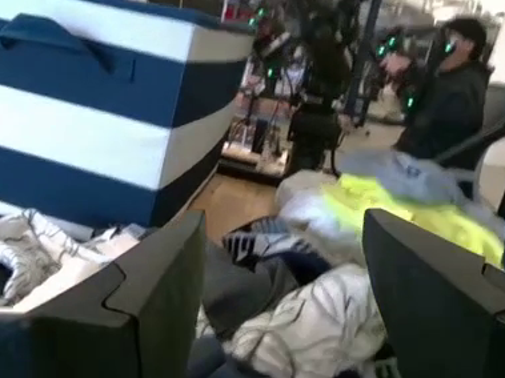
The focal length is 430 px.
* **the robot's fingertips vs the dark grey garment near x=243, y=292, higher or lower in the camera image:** Higher
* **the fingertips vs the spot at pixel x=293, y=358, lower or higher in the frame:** Higher
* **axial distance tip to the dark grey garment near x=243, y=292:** 6.9 inches
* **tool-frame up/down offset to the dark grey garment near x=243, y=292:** Down: 6.1 inches
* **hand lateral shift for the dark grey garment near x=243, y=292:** Left: 0.7 inches
